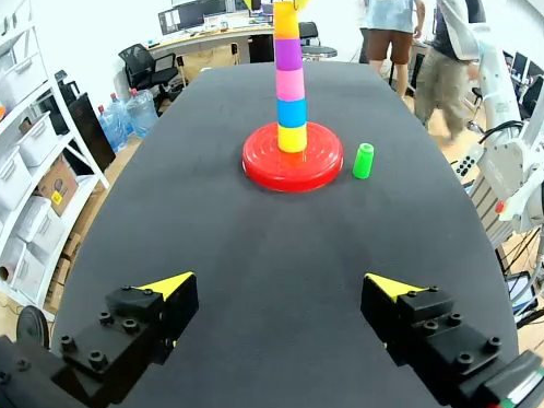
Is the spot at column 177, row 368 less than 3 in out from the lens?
no
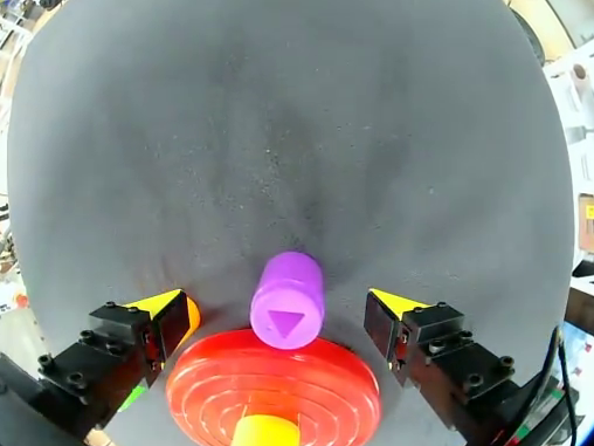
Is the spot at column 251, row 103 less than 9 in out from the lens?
yes
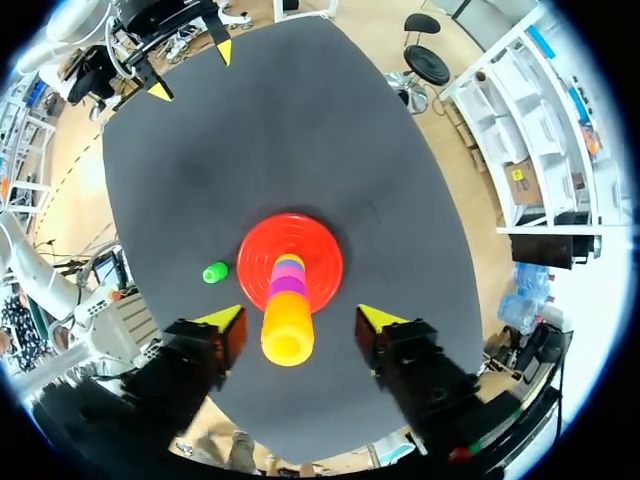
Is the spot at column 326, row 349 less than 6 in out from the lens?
no
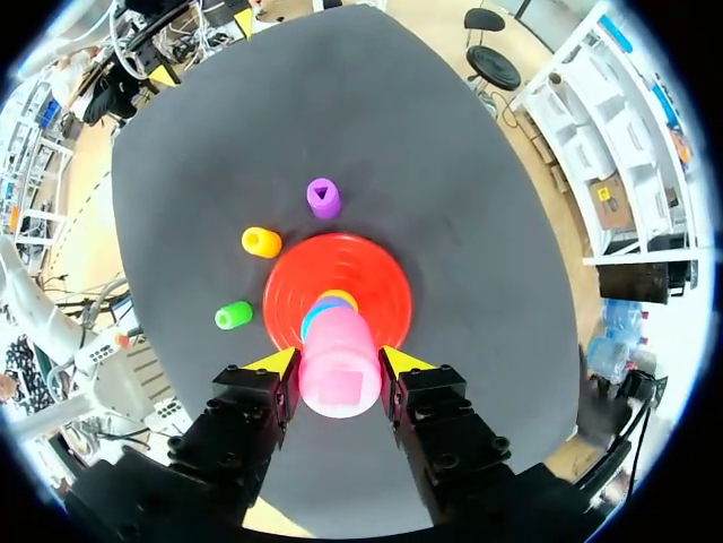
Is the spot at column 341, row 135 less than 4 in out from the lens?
no
